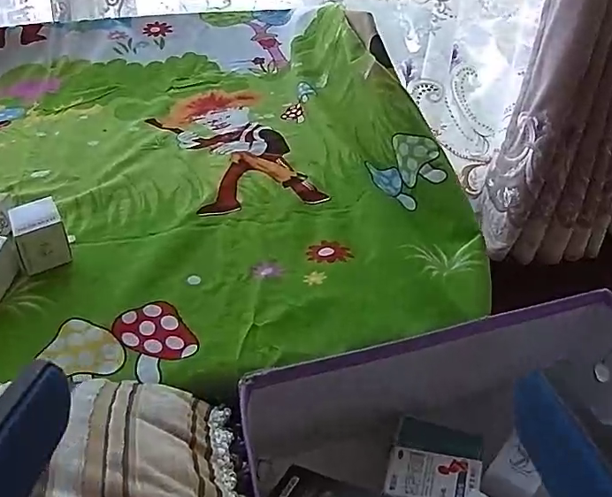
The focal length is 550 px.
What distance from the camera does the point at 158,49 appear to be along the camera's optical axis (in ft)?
2.376

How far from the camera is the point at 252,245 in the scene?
17.11 inches

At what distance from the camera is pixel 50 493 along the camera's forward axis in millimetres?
179

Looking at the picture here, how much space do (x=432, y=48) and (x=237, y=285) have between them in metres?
0.776

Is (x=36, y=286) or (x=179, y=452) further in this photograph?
(x=36, y=286)

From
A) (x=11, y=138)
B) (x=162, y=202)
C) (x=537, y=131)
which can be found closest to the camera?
(x=162, y=202)

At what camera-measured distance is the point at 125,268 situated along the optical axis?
0.404m

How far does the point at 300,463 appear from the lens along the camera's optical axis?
385mm

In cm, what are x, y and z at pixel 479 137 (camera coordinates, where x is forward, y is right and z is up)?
(118.8, 40.0, 25.0)

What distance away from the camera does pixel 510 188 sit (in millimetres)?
1120

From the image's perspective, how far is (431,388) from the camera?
1.290 ft

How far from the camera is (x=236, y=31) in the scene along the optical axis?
2.486 ft

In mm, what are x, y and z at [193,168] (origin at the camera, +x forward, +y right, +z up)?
(522, -110, 78)

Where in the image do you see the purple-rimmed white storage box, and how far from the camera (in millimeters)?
[462, 355], 379 millimeters

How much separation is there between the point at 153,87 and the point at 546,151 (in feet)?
2.509

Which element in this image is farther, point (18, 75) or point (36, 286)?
point (18, 75)

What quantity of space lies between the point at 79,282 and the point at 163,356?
102 millimetres
